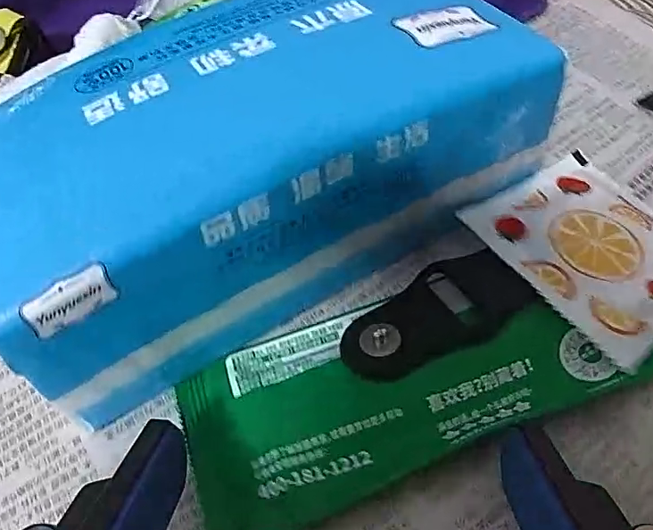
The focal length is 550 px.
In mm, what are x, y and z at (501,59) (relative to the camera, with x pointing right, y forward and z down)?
(43, 126, -52)

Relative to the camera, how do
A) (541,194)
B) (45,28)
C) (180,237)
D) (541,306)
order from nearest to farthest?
(180,237)
(541,306)
(541,194)
(45,28)

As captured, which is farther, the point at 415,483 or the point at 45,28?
the point at 45,28

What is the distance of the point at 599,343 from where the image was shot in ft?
0.409

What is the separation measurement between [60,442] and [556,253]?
14.8 cm

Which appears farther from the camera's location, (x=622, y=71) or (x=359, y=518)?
(x=622, y=71)

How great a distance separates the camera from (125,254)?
3.91 inches

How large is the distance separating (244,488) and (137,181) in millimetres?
72

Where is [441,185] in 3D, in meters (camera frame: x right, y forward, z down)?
(0.030, 0.140, -0.021)

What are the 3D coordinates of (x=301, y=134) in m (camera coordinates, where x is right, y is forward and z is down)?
(-0.005, 0.111, -0.027)

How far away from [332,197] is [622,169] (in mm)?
121

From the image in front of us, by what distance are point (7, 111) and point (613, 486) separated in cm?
18.4

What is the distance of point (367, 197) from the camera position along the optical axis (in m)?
0.127

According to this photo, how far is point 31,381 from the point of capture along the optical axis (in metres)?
0.104

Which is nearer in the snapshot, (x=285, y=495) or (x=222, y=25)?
(x=285, y=495)

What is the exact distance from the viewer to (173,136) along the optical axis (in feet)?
0.367

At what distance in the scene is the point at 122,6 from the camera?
0.931 ft

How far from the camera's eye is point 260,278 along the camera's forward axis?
0.126 m

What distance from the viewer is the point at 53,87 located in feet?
0.431

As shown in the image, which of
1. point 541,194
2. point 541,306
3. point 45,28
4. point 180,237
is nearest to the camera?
point 180,237

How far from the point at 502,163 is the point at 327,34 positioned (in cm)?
6.1

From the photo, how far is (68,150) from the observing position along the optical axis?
113mm

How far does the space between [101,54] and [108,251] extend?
74 millimetres
